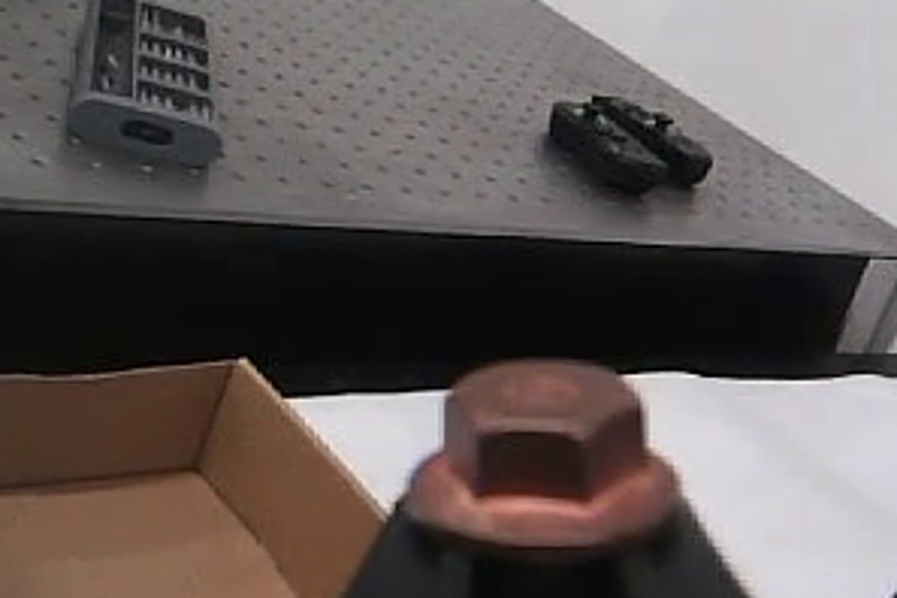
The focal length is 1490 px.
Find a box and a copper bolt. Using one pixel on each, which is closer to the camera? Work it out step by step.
Box: pixel (86, 566), depth ≈ 49.9 cm
Copper bolt: pixel (542, 466), depth ≈ 10.2 cm
Comparison: 10.2 < 49.9
Closer: copper bolt
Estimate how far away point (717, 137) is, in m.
1.114
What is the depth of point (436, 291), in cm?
76.2
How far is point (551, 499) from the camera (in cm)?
10.3
